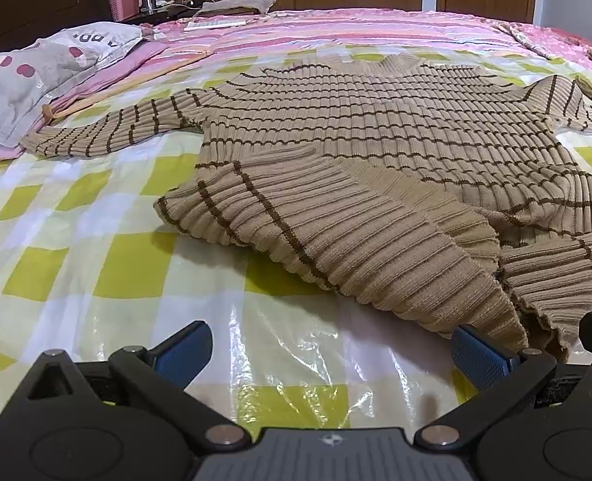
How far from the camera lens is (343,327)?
195 millimetres

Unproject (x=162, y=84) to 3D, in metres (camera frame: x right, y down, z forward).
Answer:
(-0.232, -0.262, 0.557)

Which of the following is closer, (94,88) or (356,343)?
(356,343)

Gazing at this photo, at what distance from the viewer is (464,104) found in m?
0.372

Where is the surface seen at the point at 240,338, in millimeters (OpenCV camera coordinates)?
(-31, 53, 195)

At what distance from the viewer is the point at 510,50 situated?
638 millimetres

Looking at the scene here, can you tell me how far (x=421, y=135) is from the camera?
0.313m

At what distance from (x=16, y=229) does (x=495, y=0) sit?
3309mm

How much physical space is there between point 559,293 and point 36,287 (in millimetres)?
357

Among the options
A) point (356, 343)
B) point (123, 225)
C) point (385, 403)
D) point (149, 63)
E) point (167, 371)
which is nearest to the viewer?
point (167, 371)

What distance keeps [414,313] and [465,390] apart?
50 millimetres

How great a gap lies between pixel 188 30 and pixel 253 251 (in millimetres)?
1122

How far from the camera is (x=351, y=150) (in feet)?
1.016

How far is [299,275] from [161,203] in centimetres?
10.4

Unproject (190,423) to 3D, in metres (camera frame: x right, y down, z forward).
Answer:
(-0.021, 0.036, 0.064)

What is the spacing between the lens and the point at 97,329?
20.4cm

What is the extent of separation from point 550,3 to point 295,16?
8.429 feet

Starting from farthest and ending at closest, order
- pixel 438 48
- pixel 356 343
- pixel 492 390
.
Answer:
pixel 438 48 > pixel 356 343 > pixel 492 390

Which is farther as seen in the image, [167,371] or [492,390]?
[167,371]

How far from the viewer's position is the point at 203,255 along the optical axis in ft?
0.785

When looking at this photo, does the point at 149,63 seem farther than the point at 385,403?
Yes

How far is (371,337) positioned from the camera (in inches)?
7.41

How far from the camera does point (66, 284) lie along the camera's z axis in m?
0.234
